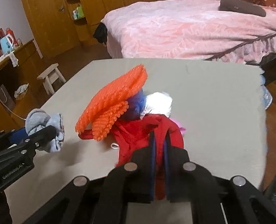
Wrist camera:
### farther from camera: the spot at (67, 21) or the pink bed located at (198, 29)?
The spot at (67, 21)

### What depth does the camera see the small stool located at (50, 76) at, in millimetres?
1696 mm

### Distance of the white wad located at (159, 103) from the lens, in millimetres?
259 mm

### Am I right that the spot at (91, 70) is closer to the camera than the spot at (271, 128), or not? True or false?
True

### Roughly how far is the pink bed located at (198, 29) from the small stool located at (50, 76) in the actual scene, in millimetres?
1710 mm

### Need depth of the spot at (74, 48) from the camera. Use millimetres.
3178 mm

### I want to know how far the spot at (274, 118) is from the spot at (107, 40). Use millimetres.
1663 mm

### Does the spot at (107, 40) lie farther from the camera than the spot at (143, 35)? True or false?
True

